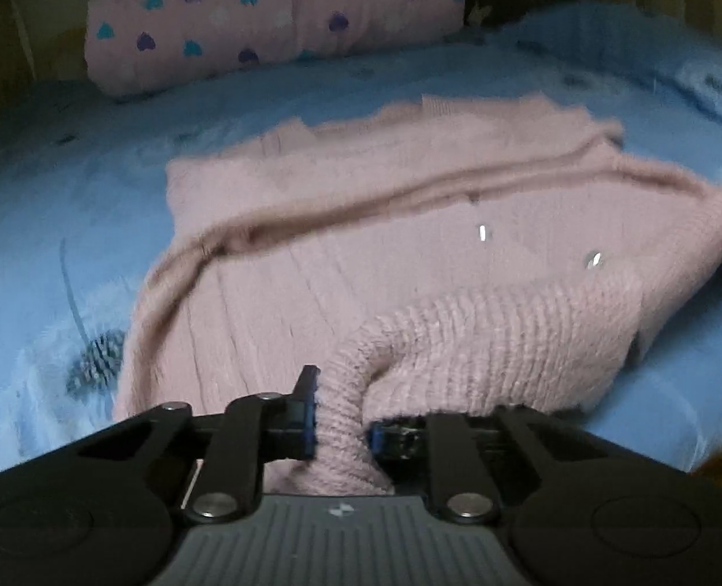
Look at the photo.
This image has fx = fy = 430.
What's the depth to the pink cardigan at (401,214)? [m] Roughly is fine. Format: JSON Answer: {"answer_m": 0.30}
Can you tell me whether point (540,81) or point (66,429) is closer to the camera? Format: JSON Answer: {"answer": "point (66,429)"}
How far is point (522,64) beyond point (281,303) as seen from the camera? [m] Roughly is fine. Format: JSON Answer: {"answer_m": 0.44}
